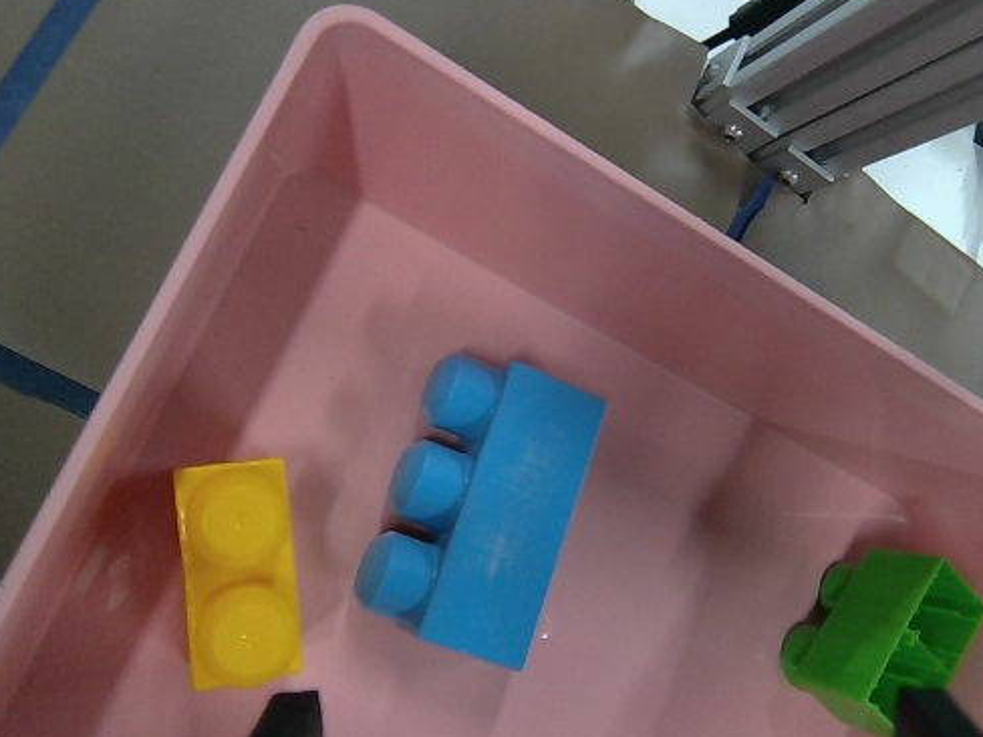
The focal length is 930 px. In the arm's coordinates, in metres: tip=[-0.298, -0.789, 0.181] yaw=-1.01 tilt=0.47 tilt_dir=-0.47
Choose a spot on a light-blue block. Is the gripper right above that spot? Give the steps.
Light-blue block: pixel (492, 502)
Where the gripper would land: (400, 604)
Gap right in the picture ~ 0.030 m
Gap up in the picture ~ 0.031 m
Picture right, in the arm's axes = (cos(yaw), sin(yaw)) = (cos(-1.01), sin(-1.01)) = (0.532, -0.847)
Picture up, in the arm's axes = (-sin(yaw), cos(yaw)) = (0.847, 0.532)
Move = gap right * picture right + gap up * picture up = 0.030 * (0.532, -0.847) + 0.031 * (0.847, 0.532) = (0.042, -0.009) m
Goal = tip + move = (-0.298, -0.789) + (0.042, -0.009) = (-0.256, -0.798) m
Length of the move = sqrt(0.042**2 + (-0.009)**2) = 0.043 m
Lined up (within 0.02 m)? 0.043 >= 0.02, so no
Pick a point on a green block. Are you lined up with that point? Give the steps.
Green block: pixel (905, 617)
Where the gripper would land: (400, 604)
Gap right in the picture ~ 0.183 m
Gap up in the picture ~ -0.016 m
Picture right, in the arm's axes = (cos(yaw), sin(yaw)) = (cos(-1.01), sin(-1.01)) = (0.532, -0.847)
Picture up, in the arm's axes = (-sin(yaw), cos(yaw)) = (0.847, 0.532)
Move = gap right * picture right + gap up * picture up = 0.183 * (0.532, -0.847) + (-0.016) * (0.847, 0.532) = (0.084, -0.164) m
Goal = tip + move = (-0.298, -0.789) + (0.084, -0.164) = (-0.214, -0.953) m
Length of the move = sqrt(0.084**2 + (-0.164)**2) = 0.184 m
Lined up (within 0.02 m)? 0.184 >= 0.02, so no
